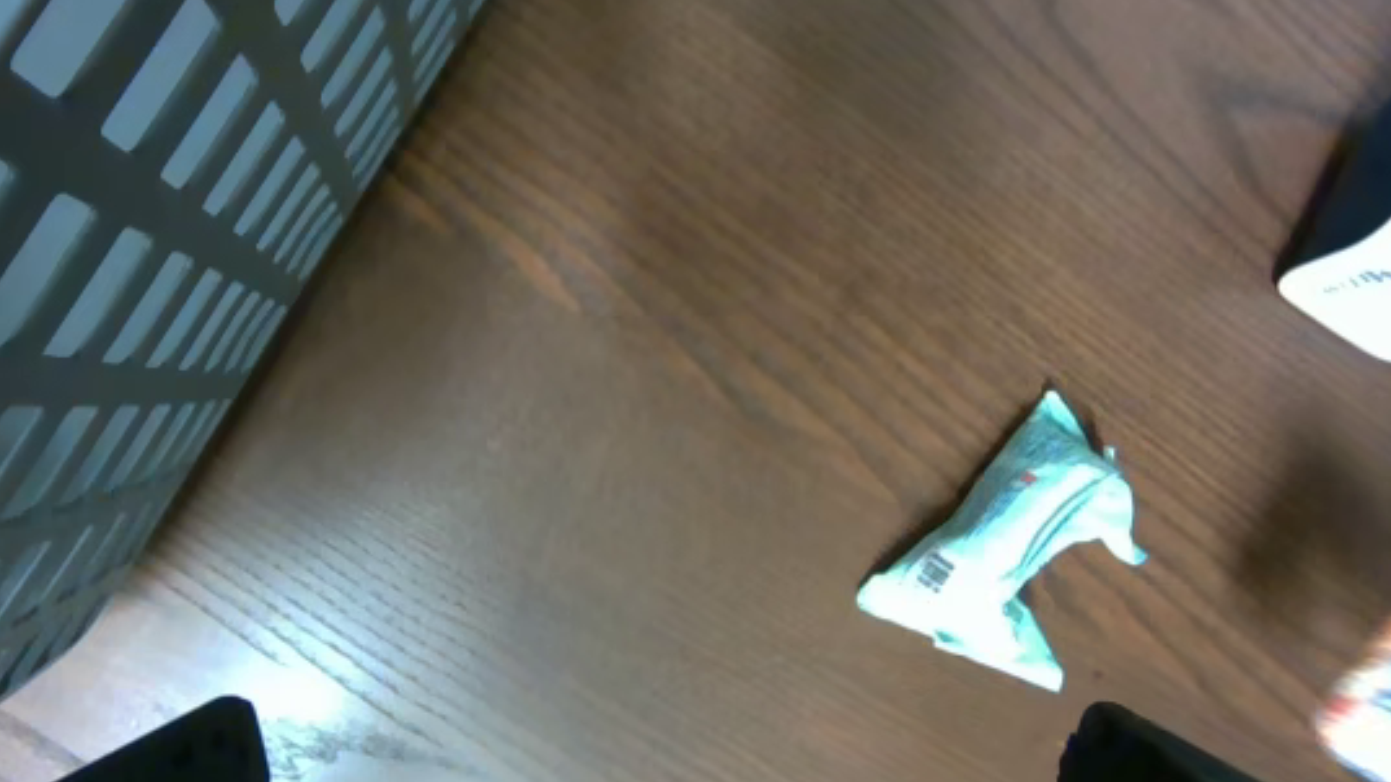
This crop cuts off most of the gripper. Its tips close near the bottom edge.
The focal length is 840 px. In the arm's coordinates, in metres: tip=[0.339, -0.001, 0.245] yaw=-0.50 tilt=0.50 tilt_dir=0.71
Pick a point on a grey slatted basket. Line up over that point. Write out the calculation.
Grey slatted basket: pixel (58, 306)
Spot straight below the gripper: (539, 538)
Offset right in the image ≈ -0.092 m
Offset up in the image ≈ 0.058 m
Image right, in the arm's axes = (cos(yaw), sin(yaw)) = (cos(-0.50), sin(-0.50)) = (0.878, -0.479)
Image up, in the arm's axes = (-sin(yaw), cos(yaw)) = (0.479, 0.878)
Move = offset right × image right + offset up × image up = -0.092 × (0.878, -0.479) + 0.058 × (0.479, 0.878) = (-0.053, 0.095) m
New position = tip + move = (0.339, -0.001) + (-0.053, 0.095) = (0.286, 0.094) m
Length of the move = √((-0.053)² + 0.095²) = 0.109 m
Lined up to begin with (within 0.02 m)? 0.109 ≥ 0.02, so no
